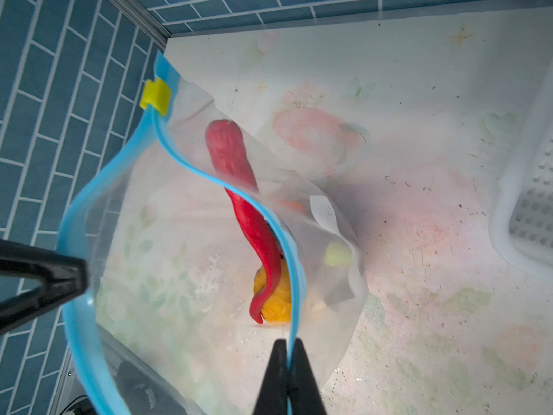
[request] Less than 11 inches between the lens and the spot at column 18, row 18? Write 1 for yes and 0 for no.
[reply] 0
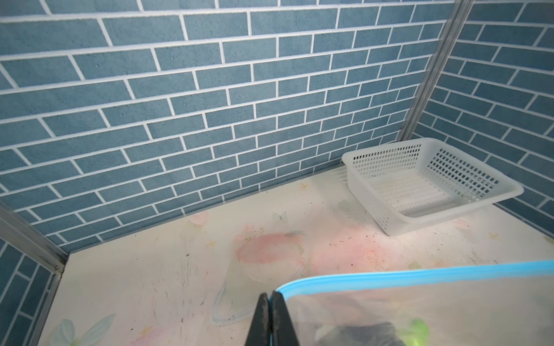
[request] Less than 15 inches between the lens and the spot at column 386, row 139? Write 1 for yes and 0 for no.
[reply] 0
